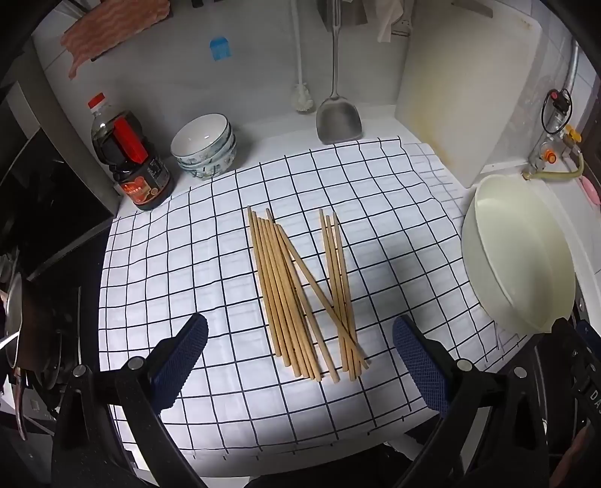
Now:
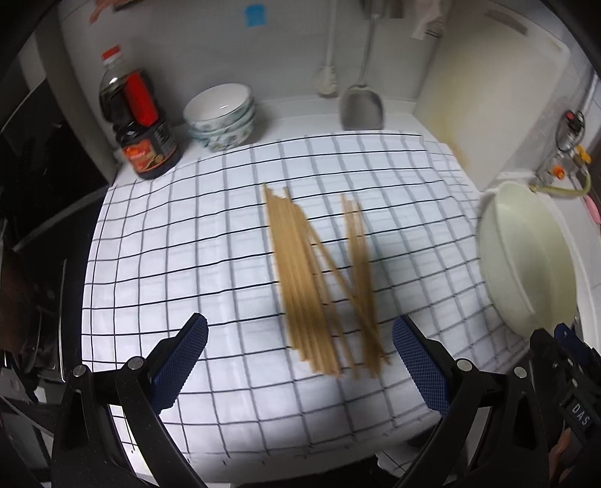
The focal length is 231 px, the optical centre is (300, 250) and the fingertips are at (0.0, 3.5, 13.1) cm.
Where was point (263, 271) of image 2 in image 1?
[249, 288]
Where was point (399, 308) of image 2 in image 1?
[378, 314]
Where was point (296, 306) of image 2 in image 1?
[279, 318]
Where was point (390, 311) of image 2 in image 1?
[369, 317]
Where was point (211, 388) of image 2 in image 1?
[210, 392]
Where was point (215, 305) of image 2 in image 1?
[211, 320]
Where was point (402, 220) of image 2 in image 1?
[381, 228]
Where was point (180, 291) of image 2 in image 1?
[181, 309]
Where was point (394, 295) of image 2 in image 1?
[373, 302]
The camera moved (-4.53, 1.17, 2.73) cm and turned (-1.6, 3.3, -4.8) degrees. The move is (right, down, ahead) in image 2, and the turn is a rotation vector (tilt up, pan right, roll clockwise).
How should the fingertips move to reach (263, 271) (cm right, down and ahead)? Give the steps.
In image 1: (249, 288)
Lens distortion: small
Corrected for the turn = (249, 288) rotated by (1.6, -3.3, 4.8) degrees = (232, 277)
Shift in x = 232 - 263 = -31 px
Pixels from centre = 232 - 300 = -68 px
Depth = (focal length · move right - pixels from centre · move ahead) / shift = (231 · (-4.53) - (-68) · 2.73) / (-31) = (-1046.43 - (-185.64)) / (-31) = -860.79 / (-31) = 27.8 cm
Right of the camera = (x - centre x) · depth / focal length = (263 - 300) · 27.8 / 231 = -4.5 cm
Down from the camera = (y - centre y) · depth / focal length = (271 - 250) · 27.8 / 231 = 2.5 cm
Offset = (right, down, depth) - fingertips = (-4.5, 2.5, 27.8) - (0.0, 3.5, 13.1) = (-4.5, -1.0, 14.7) cm
Between the fingers? no
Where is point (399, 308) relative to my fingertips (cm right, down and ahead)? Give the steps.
In image 1: (378, 314)
Lens distortion: too large to triangulate
Depth ≈ 26.1 cm
Right of the camera ≈ 12.3 cm
Down from the camera ≈ 7.1 cm
Offset = (right, down, depth) - fingertips = (12.3, 7.1, 26.1) - (0.0, 3.5, 13.1) = (12.3, 3.6, 13.0) cm
Between the fingers? no
